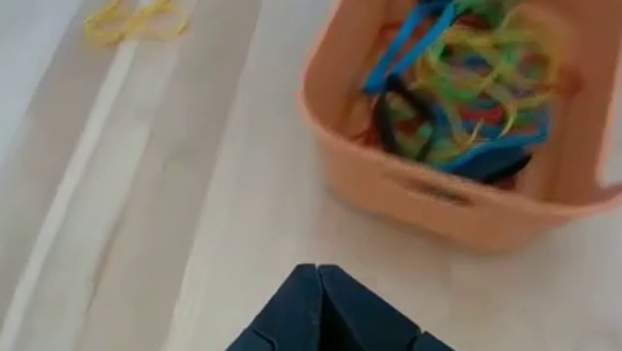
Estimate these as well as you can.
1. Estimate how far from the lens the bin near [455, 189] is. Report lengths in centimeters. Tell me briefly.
About 22.7 centimeters.
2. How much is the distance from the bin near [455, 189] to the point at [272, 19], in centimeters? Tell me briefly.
About 19.9 centimeters apart.
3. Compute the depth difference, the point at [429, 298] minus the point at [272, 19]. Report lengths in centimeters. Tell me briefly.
That's about -9.8 centimeters.
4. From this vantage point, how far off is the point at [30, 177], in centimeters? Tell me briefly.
Roughly 30.0 centimeters from the viewpoint.
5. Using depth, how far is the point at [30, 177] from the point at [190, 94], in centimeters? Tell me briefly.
roughly 11.5 centimeters
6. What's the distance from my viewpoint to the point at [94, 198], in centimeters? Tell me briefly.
Around 29.2 centimeters.
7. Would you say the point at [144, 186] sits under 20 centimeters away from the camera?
no
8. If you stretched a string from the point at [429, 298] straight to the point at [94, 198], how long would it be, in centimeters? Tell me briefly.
Somewhere around 19.9 centimeters.
